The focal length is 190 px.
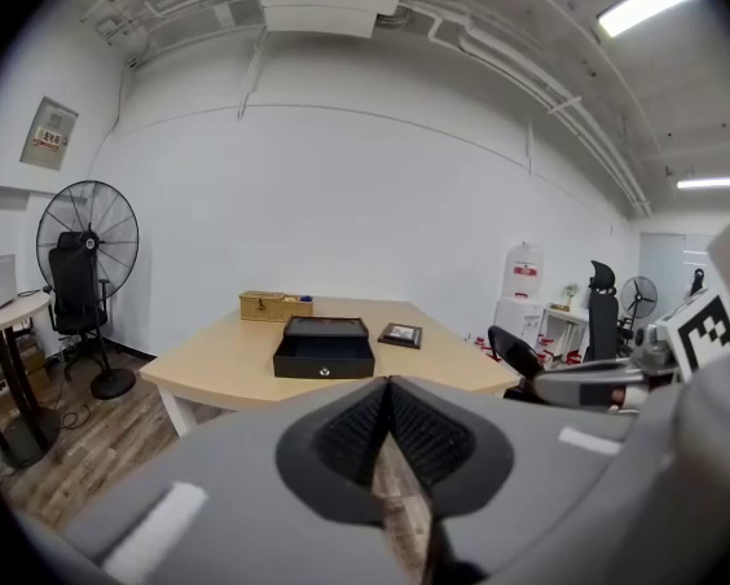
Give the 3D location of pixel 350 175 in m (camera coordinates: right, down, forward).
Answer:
(-0.111, -0.796, 1.205)

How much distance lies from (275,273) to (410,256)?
0.949m

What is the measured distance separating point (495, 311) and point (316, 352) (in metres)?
1.688

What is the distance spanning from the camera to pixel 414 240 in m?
1.347

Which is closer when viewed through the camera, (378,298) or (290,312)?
(290,312)

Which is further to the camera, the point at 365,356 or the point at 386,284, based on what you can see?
the point at 386,284

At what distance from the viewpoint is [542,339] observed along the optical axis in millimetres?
1446

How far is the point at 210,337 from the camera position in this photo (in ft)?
1.789

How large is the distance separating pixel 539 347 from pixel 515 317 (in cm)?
47.3

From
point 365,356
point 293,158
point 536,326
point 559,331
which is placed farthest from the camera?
point 559,331

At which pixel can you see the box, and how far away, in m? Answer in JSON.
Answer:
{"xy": [324, 348], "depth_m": 0.543}

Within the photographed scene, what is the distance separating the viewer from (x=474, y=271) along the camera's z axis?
1.467 metres

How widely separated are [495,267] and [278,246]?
5.691ft

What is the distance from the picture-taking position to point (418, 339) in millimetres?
680

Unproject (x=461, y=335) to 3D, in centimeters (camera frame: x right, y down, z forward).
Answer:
(82.9, 38.3, 155.6)

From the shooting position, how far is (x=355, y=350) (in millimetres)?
557

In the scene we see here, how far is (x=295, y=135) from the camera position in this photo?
3.608 feet

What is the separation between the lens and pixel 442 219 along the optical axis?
4.426 feet
